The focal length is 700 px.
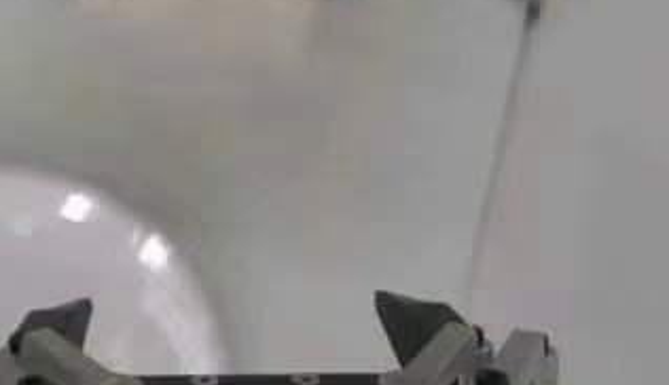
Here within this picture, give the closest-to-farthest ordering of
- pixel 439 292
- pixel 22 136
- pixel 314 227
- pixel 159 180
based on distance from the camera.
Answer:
1. pixel 22 136
2. pixel 159 180
3. pixel 314 227
4. pixel 439 292

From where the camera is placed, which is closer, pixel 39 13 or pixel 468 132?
pixel 39 13

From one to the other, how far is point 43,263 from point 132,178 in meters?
0.08

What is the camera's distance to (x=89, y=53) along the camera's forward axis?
0.42 m

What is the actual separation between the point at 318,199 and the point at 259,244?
0.06 m

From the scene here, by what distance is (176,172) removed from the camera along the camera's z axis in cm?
45.9

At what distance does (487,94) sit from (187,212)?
26.9 cm

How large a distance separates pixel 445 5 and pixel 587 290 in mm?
234

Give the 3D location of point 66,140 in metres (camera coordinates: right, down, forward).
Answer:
(-0.169, -0.032, 0.420)

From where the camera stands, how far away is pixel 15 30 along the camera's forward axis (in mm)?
401

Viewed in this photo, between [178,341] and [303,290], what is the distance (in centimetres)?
10.3

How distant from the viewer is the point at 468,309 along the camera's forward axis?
58.5 centimetres

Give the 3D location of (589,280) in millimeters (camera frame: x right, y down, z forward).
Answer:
(170, 59, 519)

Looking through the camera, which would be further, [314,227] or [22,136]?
[314,227]

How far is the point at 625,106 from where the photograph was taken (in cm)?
53.3

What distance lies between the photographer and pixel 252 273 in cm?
49.1

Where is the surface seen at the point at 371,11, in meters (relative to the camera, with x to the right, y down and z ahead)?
(0.026, -0.136, 0.531)

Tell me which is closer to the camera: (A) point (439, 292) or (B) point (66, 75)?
(B) point (66, 75)

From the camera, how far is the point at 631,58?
0.54 meters

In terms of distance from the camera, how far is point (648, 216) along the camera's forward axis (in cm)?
49.8

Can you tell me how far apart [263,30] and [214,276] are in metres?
0.24

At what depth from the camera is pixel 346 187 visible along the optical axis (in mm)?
526

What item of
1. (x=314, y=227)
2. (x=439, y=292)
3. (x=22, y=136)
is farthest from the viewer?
(x=439, y=292)
